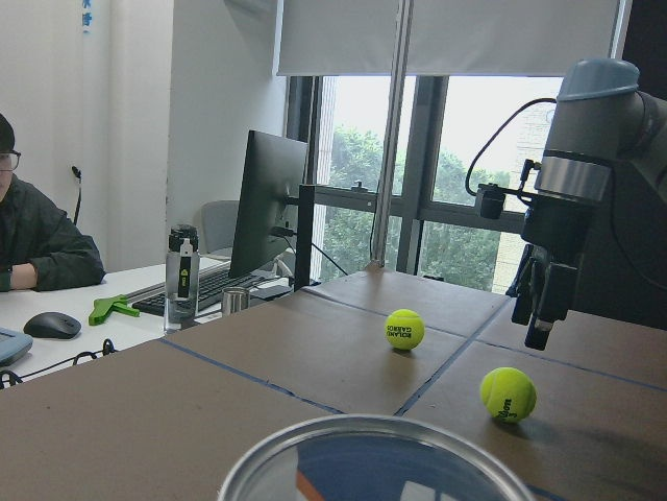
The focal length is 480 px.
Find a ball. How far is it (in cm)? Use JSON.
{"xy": [508, 394], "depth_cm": 59.6}
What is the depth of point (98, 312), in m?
1.080
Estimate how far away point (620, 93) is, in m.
0.502
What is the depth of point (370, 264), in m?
1.401
